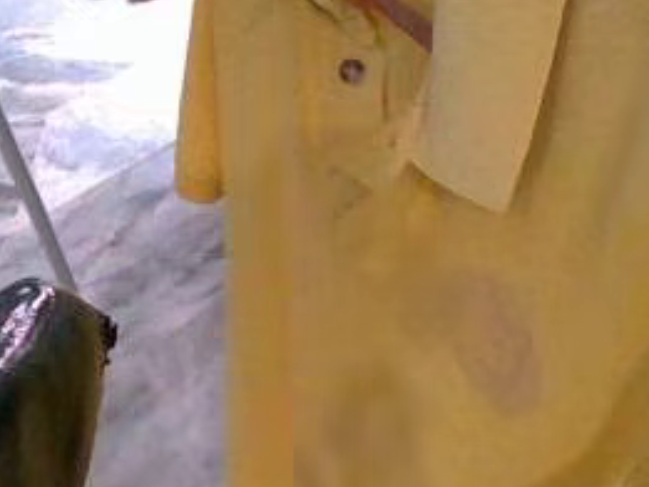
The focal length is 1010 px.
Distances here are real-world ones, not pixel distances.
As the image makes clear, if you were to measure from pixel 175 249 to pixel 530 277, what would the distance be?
0.973 m

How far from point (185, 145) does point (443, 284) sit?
0.824ft

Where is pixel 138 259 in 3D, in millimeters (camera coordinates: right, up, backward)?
(-239, -22, -1292)

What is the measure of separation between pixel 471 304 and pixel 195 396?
743mm

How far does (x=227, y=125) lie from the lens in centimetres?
57.1

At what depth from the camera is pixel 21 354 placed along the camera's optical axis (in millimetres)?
81

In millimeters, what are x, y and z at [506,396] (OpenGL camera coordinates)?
(73, -62, -405)

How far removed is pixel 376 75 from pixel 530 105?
0.125 m

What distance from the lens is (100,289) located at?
4.078ft

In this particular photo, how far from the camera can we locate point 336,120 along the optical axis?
1.512 ft

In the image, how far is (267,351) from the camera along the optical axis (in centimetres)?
64.2

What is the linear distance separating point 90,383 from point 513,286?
30.0cm

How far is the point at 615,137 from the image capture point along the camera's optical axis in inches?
12.41

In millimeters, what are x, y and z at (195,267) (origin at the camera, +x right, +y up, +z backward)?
(-165, -31, -1280)

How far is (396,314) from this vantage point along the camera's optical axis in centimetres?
46.0

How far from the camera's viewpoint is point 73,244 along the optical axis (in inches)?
51.65

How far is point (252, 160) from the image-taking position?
1.820 feet
